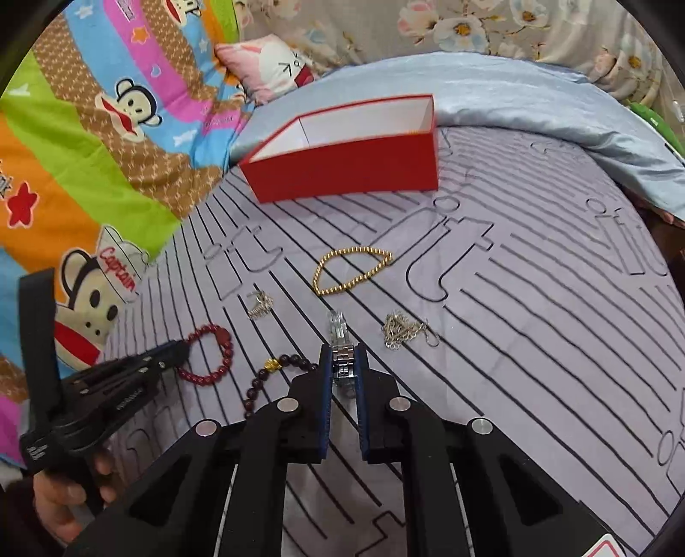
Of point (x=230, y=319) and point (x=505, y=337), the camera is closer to point (x=505, y=337).
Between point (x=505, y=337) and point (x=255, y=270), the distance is 21.8 cm.
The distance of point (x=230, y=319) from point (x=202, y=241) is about 16.2 cm.
